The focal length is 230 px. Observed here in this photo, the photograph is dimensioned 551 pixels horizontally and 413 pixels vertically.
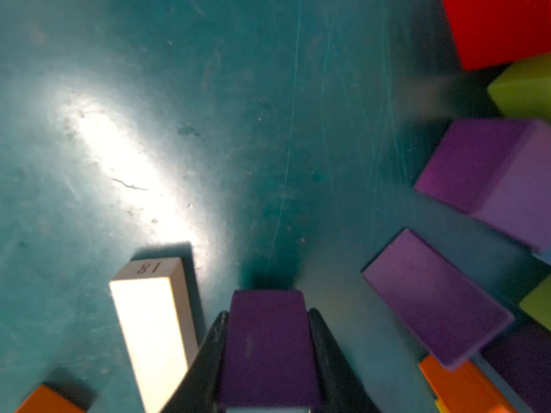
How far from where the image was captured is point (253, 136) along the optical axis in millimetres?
89

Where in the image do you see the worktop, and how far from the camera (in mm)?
[39, 143], 85 mm

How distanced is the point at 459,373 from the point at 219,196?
0.136 m

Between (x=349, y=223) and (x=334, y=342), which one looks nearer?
(x=334, y=342)

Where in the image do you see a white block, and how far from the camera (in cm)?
(153, 322), 9.6 cm

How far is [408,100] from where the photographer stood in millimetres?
89

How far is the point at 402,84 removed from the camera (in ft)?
0.287

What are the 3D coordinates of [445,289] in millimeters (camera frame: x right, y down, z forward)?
(67, 31, 98)

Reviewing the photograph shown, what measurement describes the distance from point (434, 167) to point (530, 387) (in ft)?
0.355

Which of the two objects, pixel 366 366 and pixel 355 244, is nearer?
pixel 355 244

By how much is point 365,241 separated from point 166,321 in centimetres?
9.1

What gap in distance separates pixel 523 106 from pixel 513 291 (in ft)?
0.270

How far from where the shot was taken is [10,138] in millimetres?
84

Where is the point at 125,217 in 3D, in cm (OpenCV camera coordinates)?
(-6.4, 0.4, 9.6)

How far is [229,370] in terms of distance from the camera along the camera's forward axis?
0.073 m

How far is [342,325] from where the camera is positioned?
0.119 metres

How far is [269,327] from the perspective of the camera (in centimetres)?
8.5

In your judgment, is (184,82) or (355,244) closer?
(184,82)

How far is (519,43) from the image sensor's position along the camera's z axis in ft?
0.243
